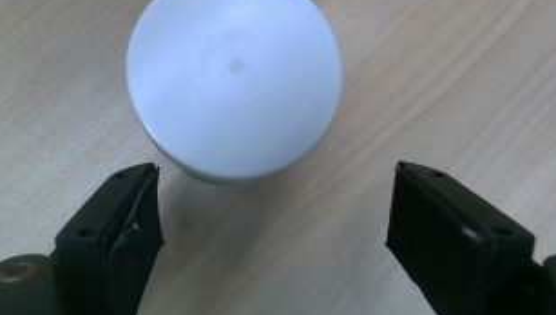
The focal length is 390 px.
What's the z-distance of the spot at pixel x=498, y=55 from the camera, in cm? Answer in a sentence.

Measured from the camera, the spot at pixel x=498, y=55 is 15 cm away.

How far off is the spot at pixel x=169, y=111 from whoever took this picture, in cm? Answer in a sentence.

Relative to the camera, the spot at pixel x=169, y=111 sits at a depth of 7 cm.

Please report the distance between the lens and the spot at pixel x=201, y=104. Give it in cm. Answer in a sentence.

The range from the camera to the spot at pixel x=201, y=104 is 7 cm.

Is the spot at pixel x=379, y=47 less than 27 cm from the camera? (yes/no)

yes

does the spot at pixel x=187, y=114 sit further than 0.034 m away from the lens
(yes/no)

yes

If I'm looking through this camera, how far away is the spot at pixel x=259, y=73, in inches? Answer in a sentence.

From the viewpoint of this photo, the spot at pixel x=259, y=73 is 3 in away.

